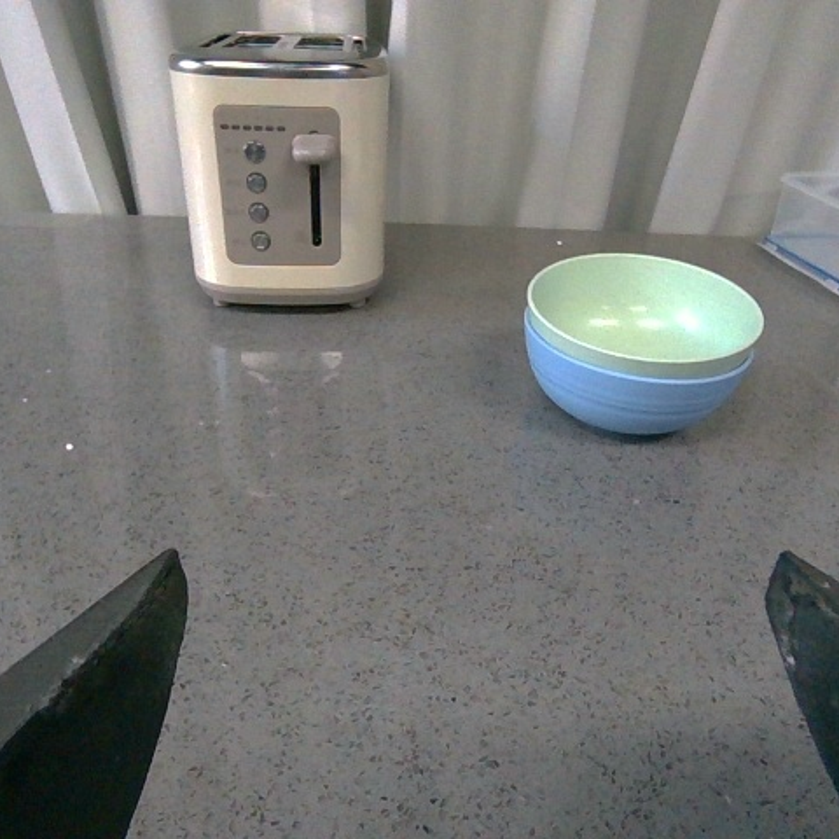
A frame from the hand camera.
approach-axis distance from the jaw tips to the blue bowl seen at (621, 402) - 26.3cm
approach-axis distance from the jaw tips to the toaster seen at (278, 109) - 43.0cm
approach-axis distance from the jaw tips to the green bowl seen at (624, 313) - 37.9cm
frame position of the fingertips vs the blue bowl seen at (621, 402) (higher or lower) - Lower
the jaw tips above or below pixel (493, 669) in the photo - Above
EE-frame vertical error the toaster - 2.3cm up
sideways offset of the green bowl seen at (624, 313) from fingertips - 14.3cm right
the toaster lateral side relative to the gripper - Left
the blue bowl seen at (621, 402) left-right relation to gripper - Right
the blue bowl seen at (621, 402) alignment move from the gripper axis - 11.1cm right, 11.0cm down
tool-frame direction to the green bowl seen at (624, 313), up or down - Down
